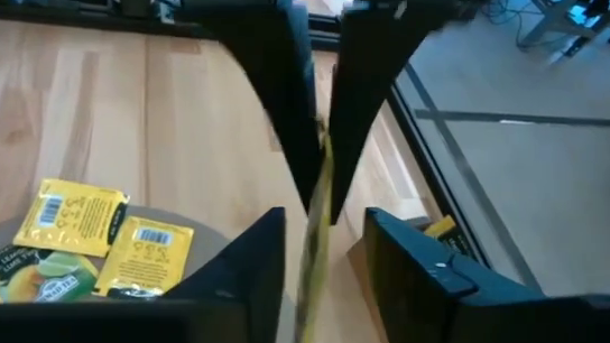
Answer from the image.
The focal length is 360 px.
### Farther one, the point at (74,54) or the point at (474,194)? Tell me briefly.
The more distant is the point at (474,194).

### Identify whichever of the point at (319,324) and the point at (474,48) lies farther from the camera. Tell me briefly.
The point at (474,48) sits farther back.

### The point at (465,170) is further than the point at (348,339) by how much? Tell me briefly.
by 1480 mm

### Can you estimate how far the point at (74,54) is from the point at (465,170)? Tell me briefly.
It comes to 1766 mm.

